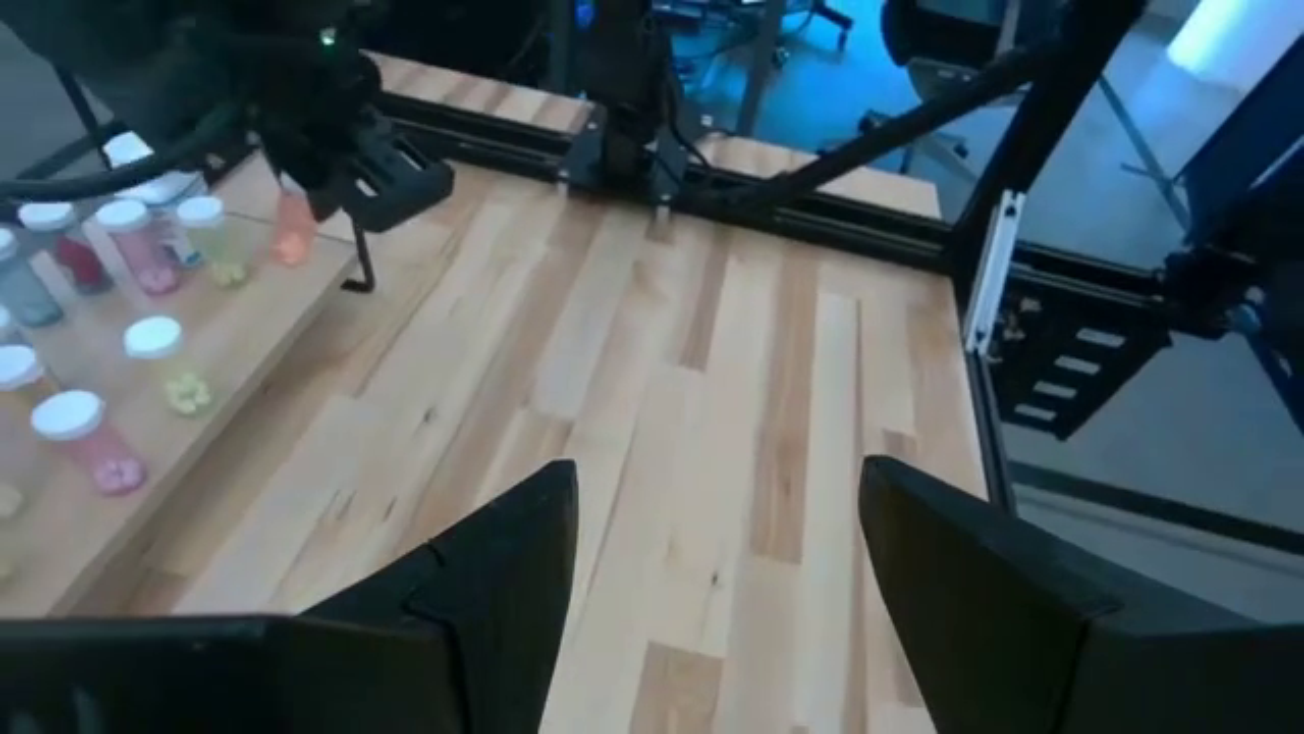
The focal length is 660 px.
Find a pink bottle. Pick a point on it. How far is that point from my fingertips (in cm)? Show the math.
Where the fingertips would meet: pixel (719, 489), depth ≈ 11.0 cm
Pink bottle: pixel (70, 425), depth ≈ 31.6 cm
Ahead = object depth − fingertip depth = 31.6 − 11.0 = 20.6 cm
Right of the fingertips ≈ -29.5 cm
Down from the fingertips ≈ 0.6 cm
Straight-line distance = √(ahead² + right² + down²) = √(20.6² + (-29.5)² + 0.6²) = 36.0 cm
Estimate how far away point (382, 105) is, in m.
0.729
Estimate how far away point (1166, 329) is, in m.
0.668
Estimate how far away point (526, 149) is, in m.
0.711
